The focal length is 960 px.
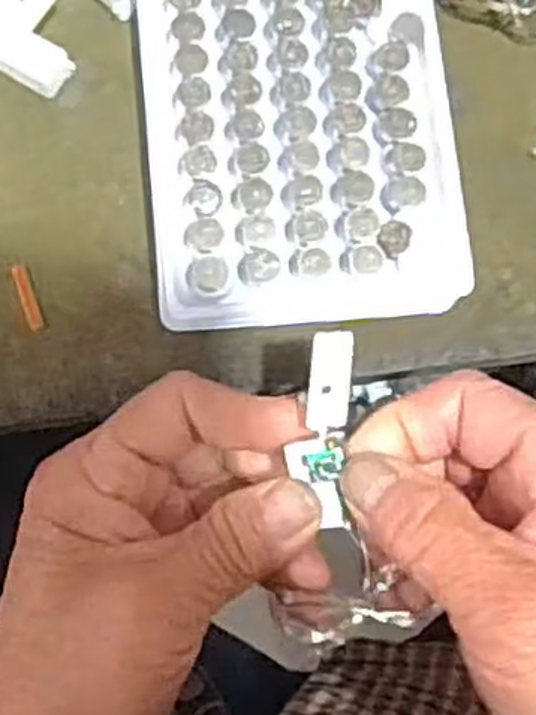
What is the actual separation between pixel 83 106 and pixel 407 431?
160mm

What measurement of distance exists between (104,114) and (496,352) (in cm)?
15.4

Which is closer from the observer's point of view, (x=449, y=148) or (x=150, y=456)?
(x=150, y=456)

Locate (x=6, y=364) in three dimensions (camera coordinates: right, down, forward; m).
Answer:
(-0.084, 0.002, 0.305)

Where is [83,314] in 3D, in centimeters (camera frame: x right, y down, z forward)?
(-6.0, -1.4, 30.9)

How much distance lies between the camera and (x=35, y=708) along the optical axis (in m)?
0.238

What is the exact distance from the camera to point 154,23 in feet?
1.025

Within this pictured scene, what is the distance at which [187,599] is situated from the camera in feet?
0.811

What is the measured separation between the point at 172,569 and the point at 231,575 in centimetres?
1.6

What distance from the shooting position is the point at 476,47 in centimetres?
34.3

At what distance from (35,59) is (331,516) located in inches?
7.03

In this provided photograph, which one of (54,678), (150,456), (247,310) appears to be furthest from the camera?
(247,310)

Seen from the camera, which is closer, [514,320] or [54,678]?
[54,678]

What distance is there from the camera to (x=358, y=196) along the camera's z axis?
30.1 cm

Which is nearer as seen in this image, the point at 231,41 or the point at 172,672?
the point at 172,672

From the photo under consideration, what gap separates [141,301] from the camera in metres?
0.309

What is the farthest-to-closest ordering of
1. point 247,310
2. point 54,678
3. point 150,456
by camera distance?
point 247,310, point 150,456, point 54,678

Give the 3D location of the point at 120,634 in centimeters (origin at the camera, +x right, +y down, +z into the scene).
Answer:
(-3.7, 7.0, 24.1)

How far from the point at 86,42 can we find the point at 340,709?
286 mm

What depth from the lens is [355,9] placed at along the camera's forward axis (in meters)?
0.315

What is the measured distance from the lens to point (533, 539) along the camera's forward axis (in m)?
0.241

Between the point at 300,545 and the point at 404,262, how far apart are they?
0.307 feet

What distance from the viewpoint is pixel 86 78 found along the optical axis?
13.00 inches
